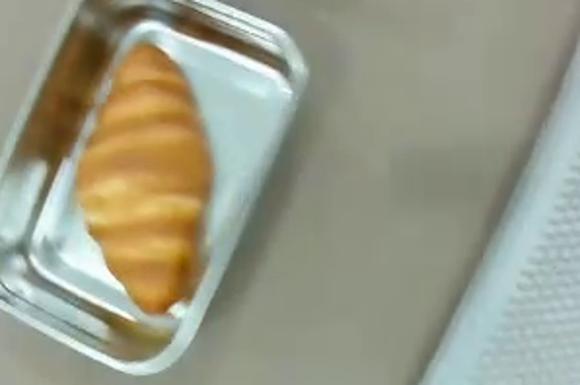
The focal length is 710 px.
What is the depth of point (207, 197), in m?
0.374
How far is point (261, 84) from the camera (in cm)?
37.9
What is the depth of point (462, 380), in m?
0.377
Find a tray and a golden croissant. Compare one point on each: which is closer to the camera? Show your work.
Tray: at (37, 263), depth ≈ 39.5 cm
Golden croissant: at (145, 168), depth ≈ 35.0 cm
Compare the depths: 35.0 < 39.5
Closer: golden croissant
